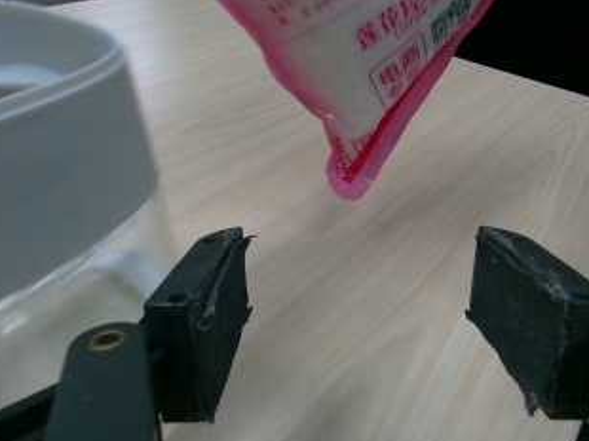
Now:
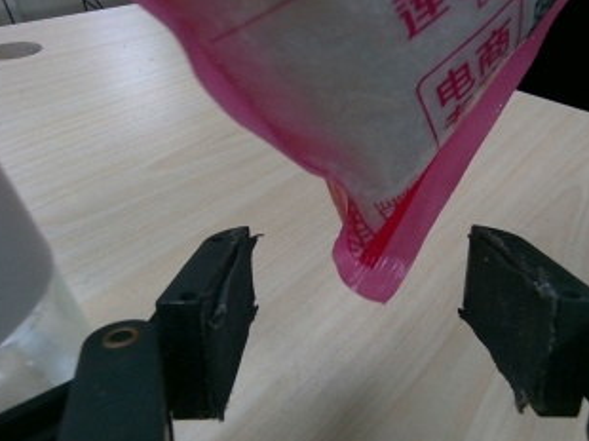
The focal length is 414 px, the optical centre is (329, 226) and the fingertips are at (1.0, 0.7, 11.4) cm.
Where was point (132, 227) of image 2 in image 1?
[168, 180]
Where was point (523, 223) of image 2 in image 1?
[504, 179]
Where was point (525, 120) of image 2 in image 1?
[511, 97]
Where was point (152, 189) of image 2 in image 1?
[181, 151]
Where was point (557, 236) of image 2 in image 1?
[533, 191]
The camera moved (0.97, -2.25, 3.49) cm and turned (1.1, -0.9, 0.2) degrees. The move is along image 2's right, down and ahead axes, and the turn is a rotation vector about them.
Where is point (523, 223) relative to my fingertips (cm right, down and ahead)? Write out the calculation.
Same point in image 1: (504, 179)
Lens distortion: small
Without the rotation = (504, 179) rotated by (-1.1, 0.9, -0.2) degrees = (511, 186)
Shift in y = 186 − 223 = -37 px
Pixels from centre = 186 − 226 = -40 px
Depth = (focal length × move down − pixels from centre × move ahead) ÷ shift = (414 × (-2.25) − (-40) × 3.49) ÷ (-37) = (-931.5 − (-139.6)) ÷ (-37) = -791.9 ÷ (-37) = 21.4 cm
Right of the camera = (x − centre x) × depth ÷ focal length = (523 − 329) × 21.4 ÷ 414 = 10.0 cm
Down from the camera = (y − centre y) × depth ÷ focal length = (223 − 226) × 21.4 ÷ 414 = -0.2 cm
Offset = (right, down, depth) − fingertips = (10.0, -0.2, 21.4) − (1.0, 0.7, 11.4) = (9.0, -0.9, 10.0) cm
Is that point where the fingertips would close? no
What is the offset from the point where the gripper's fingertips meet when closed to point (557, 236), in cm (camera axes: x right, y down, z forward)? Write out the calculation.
Same point in image 1: (533, 191)
Lens distortion: small
Without the rotation = (533, 191) rotated by (-1.1, 0.9, -0.2) degrees = (541, 198)
Shift in y = 198 − 236 = -38 px
Pixels from centre = 198 − 226 = -28 px
Depth = (focal length × move down − pixels from centre × move ahead) ÷ shift = (414 × (-2.25) − (-28) × 3.49) ÷ (-38) = (-931.5 − (-97.72)) ÷ (-38) = -833.78 ÷ (-38) = 21.9 cm
Right of the camera = (x − centre x) × depth ÷ focal length = (557 − 329) × 21.9 ÷ 414 = 12.1 cm
Down from the camera = (y − centre y) × depth ÷ focal length = (236 − 226) × 21.9 ÷ 414 = 0.5 cm
Offset = (right, down, depth) − fingertips = (12.1, 0.5, 21.9) − (1.0, 0.7, 11.4) = (11.1, -0.2, 10.5) cm
Is that point where the fingertips would close? no
